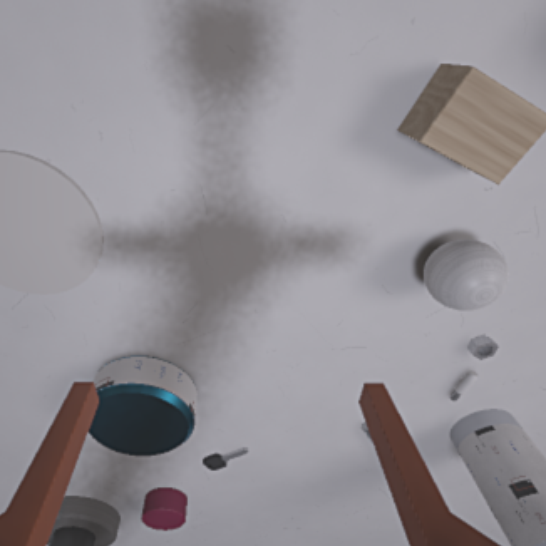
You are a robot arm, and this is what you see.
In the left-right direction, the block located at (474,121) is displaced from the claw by 11.2 cm to the right.
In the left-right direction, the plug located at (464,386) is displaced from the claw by 18.9 cm to the right.
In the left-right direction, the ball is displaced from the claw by 13.0 cm to the right.
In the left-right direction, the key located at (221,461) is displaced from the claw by 0.8 cm to the left.
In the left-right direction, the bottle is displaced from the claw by 21.8 cm to the right.
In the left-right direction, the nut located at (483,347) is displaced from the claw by 19.4 cm to the right.
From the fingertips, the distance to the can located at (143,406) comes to 17.2 cm.
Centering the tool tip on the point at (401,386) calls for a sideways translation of 14.2 cm to the right.
